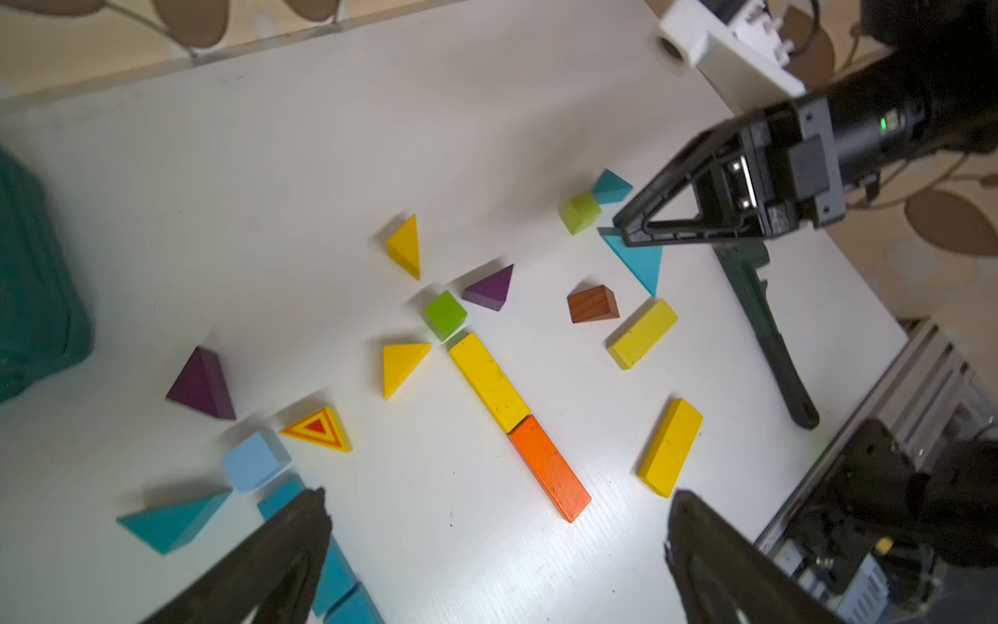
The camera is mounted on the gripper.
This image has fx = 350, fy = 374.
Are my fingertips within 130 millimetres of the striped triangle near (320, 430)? no
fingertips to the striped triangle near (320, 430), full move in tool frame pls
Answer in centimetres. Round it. 14 centimetres left; 11 centimetres down; 14 centimetres forward
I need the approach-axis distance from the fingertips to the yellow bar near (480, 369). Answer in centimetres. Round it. 21 centimetres
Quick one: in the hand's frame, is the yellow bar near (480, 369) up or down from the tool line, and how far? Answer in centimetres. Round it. 11 centimetres down
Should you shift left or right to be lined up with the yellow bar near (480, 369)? left
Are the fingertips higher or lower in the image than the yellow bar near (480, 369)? lower
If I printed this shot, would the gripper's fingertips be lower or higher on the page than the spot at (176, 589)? higher
